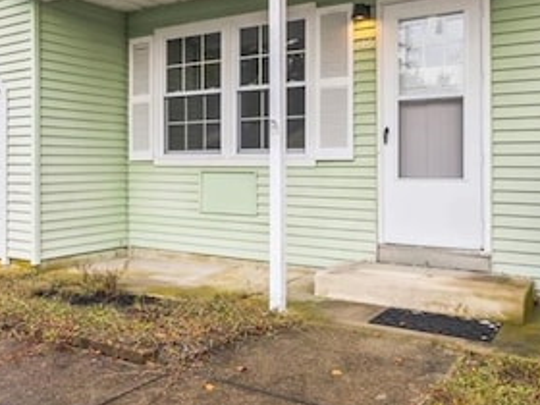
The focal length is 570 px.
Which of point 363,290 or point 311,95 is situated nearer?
point 363,290

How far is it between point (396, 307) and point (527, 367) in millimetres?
1277

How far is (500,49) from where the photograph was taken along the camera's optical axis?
461cm

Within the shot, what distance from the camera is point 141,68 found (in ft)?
21.5

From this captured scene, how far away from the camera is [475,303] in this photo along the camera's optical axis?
416 centimetres

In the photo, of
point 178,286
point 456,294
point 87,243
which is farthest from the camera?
point 87,243

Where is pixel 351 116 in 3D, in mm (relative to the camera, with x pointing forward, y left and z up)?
(5292, -757, 809)

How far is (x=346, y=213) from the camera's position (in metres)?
5.41

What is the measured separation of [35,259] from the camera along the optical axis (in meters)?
5.93

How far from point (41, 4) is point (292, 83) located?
2753 mm

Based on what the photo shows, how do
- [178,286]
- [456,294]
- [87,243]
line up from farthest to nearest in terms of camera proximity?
[87,243]
[178,286]
[456,294]

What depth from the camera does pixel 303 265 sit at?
5.76 m

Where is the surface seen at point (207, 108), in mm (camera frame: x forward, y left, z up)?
(6197, 692, 1037)

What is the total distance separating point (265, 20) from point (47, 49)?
2.32m

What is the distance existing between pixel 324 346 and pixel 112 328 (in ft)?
4.54

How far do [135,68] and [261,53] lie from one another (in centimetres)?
171

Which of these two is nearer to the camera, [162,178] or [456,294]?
[456,294]

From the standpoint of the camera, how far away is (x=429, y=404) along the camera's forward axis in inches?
110

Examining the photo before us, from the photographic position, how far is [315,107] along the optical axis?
5465 mm

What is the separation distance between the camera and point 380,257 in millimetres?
5237

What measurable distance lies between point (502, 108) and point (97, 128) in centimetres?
425

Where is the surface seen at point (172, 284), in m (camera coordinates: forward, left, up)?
(5.29, 0.89, -0.73)
